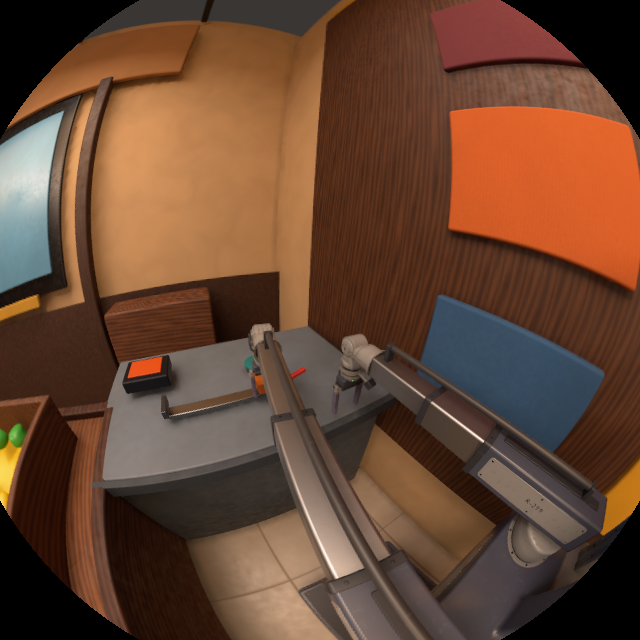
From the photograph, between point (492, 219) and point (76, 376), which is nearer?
point (492, 219)

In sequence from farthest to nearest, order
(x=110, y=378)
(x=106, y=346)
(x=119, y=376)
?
(x=110, y=378) > (x=106, y=346) > (x=119, y=376)

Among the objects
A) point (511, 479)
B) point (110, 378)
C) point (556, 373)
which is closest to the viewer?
point (511, 479)

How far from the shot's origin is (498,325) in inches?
18.04

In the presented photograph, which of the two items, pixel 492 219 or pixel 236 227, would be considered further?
pixel 236 227

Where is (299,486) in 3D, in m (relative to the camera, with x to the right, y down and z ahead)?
(-0.025, 0.202, 0.216)

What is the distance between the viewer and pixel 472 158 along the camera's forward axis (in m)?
0.395

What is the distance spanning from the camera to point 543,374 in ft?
1.129

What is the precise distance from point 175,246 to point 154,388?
1.190 meters

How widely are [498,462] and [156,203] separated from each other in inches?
82.95

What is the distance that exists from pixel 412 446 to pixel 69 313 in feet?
8.159

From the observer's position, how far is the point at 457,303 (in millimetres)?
566

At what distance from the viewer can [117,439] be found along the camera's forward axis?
0.458m

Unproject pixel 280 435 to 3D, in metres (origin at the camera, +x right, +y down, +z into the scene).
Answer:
(-0.058, 0.169, 0.290)

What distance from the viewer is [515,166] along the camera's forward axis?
0.989ft

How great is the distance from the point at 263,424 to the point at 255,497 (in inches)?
16.79

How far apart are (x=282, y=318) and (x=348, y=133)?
1565 millimetres

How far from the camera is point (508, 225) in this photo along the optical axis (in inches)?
14.91

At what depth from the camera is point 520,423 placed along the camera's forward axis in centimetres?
39.4

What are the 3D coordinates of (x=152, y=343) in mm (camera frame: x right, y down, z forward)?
(-1143, 160, 1206)

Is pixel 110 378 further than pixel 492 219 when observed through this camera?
Yes

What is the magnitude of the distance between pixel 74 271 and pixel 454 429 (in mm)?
2339

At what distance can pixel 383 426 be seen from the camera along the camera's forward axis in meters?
0.961
